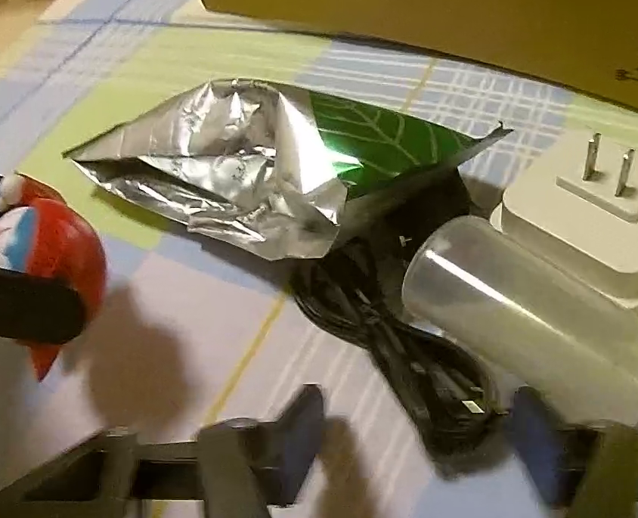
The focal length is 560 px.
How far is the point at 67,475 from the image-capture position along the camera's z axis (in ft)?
0.259

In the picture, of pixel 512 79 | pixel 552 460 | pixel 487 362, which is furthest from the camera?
pixel 512 79

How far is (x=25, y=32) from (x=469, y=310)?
509mm

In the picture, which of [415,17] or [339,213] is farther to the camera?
[415,17]

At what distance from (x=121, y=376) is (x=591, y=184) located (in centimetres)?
18.3

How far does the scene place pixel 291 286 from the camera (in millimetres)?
211

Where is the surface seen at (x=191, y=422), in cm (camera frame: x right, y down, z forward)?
(-4.5, 5.5, 18.7)

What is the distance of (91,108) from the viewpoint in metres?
0.336

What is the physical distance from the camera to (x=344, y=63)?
0.984 feet

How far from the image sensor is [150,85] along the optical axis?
334 millimetres

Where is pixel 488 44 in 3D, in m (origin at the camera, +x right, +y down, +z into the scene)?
(0.081, -0.107, 0.257)

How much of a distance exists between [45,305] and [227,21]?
280 millimetres

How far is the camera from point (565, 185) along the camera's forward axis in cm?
17.6

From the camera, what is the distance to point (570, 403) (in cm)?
13.6

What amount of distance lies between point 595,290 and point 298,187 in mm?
99

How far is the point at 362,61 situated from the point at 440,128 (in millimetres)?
122

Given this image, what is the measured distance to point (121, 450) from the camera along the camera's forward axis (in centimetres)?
8.6

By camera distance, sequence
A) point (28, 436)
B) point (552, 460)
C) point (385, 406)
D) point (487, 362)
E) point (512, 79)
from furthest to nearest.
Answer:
1. point (512, 79)
2. point (28, 436)
3. point (385, 406)
4. point (487, 362)
5. point (552, 460)

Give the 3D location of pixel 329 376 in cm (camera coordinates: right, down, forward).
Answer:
(0.3, 3.9, 18.6)

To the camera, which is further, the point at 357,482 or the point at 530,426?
the point at 357,482

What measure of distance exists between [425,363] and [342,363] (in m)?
0.036

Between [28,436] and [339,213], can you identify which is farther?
[28,436]

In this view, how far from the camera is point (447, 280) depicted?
0.512 ft
